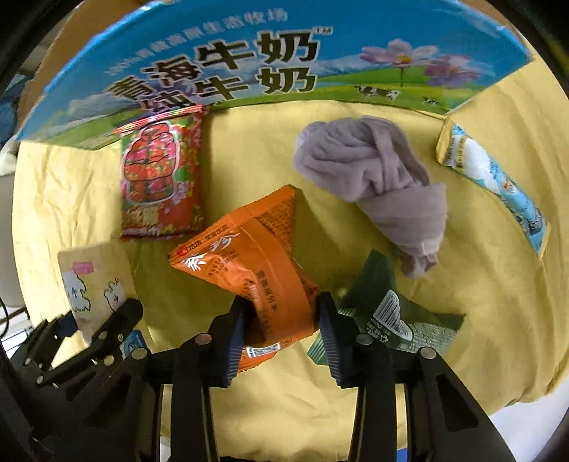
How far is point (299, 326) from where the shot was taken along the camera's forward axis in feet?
0.357

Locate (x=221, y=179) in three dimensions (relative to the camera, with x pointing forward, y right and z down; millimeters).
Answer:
(148, -43, -44)

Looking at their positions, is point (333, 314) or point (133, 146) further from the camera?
point (133, 146)

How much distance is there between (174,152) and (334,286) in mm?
147

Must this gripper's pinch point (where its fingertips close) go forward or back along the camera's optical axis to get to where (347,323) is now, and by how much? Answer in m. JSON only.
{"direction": "back", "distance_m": 0.040}

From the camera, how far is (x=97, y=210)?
0.165m

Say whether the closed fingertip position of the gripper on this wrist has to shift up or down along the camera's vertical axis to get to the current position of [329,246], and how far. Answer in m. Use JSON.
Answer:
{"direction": "up", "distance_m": 0.034}

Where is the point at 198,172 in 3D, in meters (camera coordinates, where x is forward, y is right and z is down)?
(0.140, -0.058, -0.048)

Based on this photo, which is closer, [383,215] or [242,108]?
[383,215]

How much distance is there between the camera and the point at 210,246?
10.7cm

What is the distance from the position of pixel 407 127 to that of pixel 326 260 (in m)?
0.116

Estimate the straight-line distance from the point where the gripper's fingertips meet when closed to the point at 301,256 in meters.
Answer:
0.036

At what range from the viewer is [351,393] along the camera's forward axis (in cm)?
16.3

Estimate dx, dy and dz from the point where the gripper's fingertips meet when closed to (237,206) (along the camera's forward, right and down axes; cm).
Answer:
(2.1, -3.3, -6.1)

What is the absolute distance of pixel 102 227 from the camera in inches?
6.57

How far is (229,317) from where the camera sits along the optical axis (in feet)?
0.312

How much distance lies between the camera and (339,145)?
0.116 metres

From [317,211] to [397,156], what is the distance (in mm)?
64

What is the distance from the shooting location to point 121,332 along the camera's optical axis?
0.095 meters

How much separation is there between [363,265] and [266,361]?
0.371 feet

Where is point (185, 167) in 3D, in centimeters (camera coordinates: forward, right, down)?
(13.1, -6.5, -5.0)

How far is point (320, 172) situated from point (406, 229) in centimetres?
6.0

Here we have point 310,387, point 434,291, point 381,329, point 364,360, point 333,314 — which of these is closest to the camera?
point 364,360

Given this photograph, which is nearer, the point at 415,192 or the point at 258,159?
the point at 415,192

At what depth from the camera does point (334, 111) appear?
0.129 m

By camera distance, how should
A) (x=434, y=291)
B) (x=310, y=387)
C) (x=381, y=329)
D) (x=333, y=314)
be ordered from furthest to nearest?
(x=310, y=387) → (x=434, y=291) → (x=381, y=329) → (x=333, y=314)
